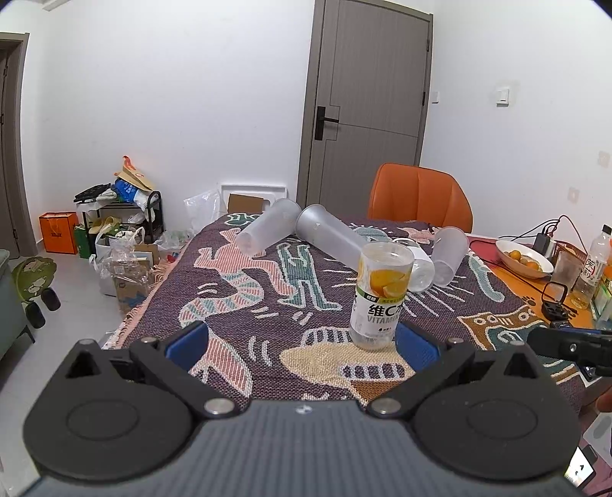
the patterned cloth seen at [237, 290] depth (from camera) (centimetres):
42
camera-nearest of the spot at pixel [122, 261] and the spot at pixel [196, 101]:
spot at pixel [122, 261]
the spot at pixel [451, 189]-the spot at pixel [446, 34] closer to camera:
spot at pixel [451, 189]
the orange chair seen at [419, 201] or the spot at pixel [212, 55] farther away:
spot at pixel [212, 55]
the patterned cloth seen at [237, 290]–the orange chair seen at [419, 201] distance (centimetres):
87
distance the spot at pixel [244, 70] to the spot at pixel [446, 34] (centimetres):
136
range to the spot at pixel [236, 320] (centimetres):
36
